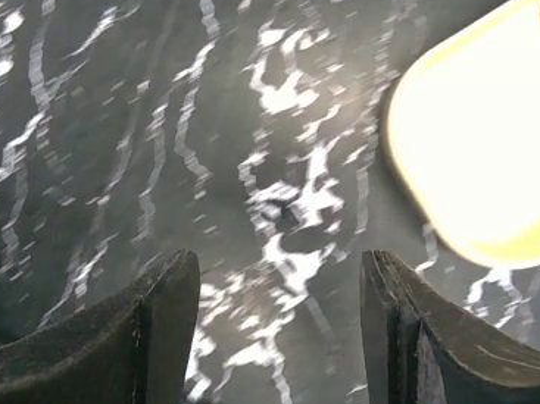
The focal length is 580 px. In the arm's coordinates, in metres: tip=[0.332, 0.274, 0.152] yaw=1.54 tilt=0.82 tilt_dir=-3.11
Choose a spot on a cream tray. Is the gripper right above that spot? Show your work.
Cream tray: at (501, 146)
Where the gripper would land: (304, 212)
Offset right in the picture: about 0.095 m
Offset up in the picture: about 0.033 m
Picture right, in the arm's axes = (cos(yaw), sin(yaw)) = (cos(1.54), sin(1.54)) = (0.031, 1.000)
Picture up, in the arm's axes = (-sin(yaw), cos(yaw)) = (-1.000, 0.031)
Move = offset right * picture right + offset up * picture up = 0.095 * (0.031, 1.000) + 0.033 * (-1.000, 0.031) = (-0.030, 0.096) m
Target = tip + move = (0.332, 0.274) + (-0.030, 0.096) = (0.302, 0.370) m
Length of the move = sqrt((-0.030)^2 + 0.096^2) = 0.101 m
Lined up (within 0.02 m)? 0.101 >= 0.02, so no
